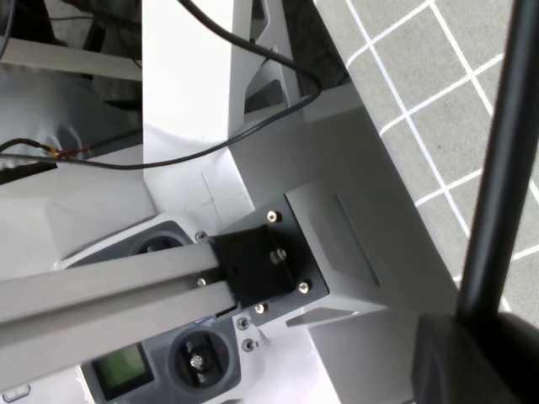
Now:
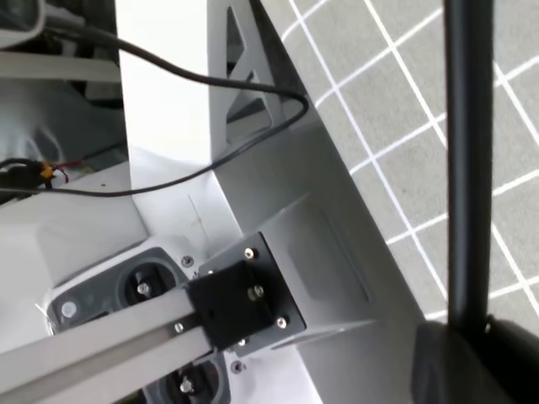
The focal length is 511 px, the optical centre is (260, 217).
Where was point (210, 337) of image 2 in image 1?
[234, 293]
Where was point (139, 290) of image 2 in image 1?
hidden
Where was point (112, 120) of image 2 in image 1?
[120, 117]
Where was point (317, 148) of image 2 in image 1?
[331, 136]
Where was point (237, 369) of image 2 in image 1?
[249, 348]
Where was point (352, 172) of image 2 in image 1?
[383, 131]
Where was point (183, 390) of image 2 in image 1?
[193, 364]
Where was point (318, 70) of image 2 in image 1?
[352, 26]
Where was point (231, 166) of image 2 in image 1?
[247, 143]
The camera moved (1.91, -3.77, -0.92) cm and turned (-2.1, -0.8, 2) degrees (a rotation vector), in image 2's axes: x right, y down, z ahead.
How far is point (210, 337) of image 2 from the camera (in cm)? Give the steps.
Match in image 1: (234, 293)
Lens distortion: small
Without the rotation = (234, 293) rotated by (2.1, 0.8, -2) degrees = (244, 275)
Disparity in y = 275 - 337 = -62 px
Pixels from centre = 275 - 217 = 58 px
Depth = (focal length * move down - pixels from centre * move ahead) / disparity = (511 * (-3.77) - 58 * (-0.92)) / (-62) = (-1926.47 - (-53.36)) / (-62) = -1873.11 / (-62) = 30.2 cm
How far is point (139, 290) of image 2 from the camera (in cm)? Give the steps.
Match in image 1: hidden, so can't triangulate
Depth by eye ≈ 44.9 cm
